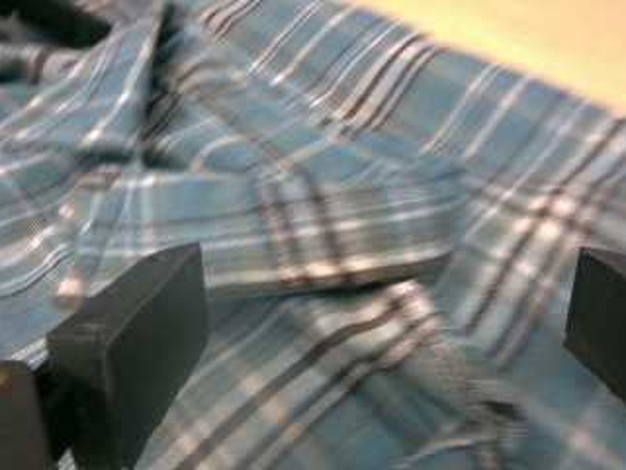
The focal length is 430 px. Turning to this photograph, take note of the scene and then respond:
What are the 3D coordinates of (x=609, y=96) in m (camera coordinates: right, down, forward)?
(0.154, -0.072, 0.208)

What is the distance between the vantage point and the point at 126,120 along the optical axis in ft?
0.52

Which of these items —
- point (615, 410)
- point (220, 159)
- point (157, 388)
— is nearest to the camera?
point (157, 388)

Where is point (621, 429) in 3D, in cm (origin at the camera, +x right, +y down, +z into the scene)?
(8.6, 5.5, 11.2)

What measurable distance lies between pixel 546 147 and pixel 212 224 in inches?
5.32

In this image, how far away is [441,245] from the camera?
0.13 m

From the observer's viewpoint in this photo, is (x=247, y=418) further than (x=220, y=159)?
No

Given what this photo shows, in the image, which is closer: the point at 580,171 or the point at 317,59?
the point at 580,171

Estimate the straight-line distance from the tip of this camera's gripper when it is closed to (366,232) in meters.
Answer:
0.02

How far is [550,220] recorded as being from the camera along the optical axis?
140 millimetres

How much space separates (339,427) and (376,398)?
13mm

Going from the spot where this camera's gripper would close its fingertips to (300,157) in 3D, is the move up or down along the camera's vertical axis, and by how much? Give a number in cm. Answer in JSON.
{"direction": "up", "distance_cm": 3.7}

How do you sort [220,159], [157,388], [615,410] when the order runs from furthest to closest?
[220,159] > [615,410] > [157,388]

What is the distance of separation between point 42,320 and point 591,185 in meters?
0.19

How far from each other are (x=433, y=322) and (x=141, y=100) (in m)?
0.14

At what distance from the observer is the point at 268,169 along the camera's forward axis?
16.6cm

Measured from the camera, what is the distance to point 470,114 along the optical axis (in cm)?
18.5

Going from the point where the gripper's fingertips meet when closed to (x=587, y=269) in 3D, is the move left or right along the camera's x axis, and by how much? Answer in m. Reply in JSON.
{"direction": "right", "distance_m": 0.038}

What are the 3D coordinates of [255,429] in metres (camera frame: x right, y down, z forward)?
(-0.016, 0.056, 0.123)

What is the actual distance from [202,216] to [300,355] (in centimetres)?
5.3

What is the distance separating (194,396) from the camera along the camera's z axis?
0.417 feet

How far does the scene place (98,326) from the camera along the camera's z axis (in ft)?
0.21

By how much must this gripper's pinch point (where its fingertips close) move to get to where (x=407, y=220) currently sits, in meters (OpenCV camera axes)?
(0.011, -0.011, 0.017)

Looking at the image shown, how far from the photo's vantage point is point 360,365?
12.4 centimetres

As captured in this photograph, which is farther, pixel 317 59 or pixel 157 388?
pixel 317 59

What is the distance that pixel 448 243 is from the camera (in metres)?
0.13

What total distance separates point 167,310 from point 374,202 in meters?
0.07
